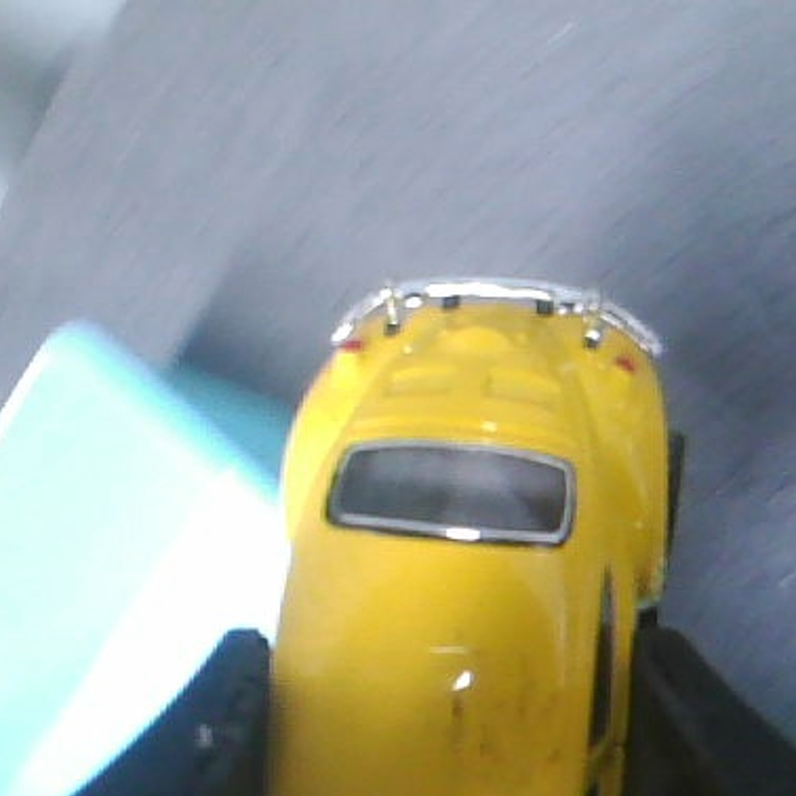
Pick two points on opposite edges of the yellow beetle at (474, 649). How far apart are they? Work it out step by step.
Actual size ≈ 3.5 cm
Endpoints: (276, 639), (630, 658)
Apparent size = sqrt((630 - 276)^2 + (658 - 639)^2) = 355 px
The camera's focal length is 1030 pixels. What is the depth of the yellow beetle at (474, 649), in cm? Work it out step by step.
Distance from the camera = focal length * actual size / apparent size = 1030 * 3.5 / 355 = 10.2 cm
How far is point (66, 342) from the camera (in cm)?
28.6
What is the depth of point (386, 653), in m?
0.098
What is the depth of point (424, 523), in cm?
10.3
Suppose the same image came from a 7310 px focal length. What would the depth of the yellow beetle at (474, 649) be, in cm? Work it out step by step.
Distance from the camera = focal length * actual size / apparent size = 7310 * 3.5 / 355 = 72.1 cm
